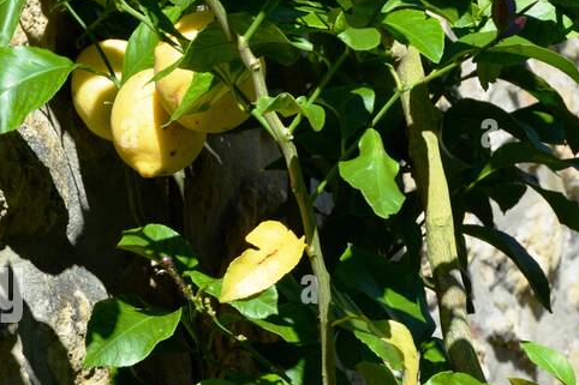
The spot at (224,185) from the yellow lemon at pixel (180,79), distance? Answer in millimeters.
426 mm

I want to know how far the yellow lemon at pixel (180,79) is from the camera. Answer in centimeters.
167.1 cm

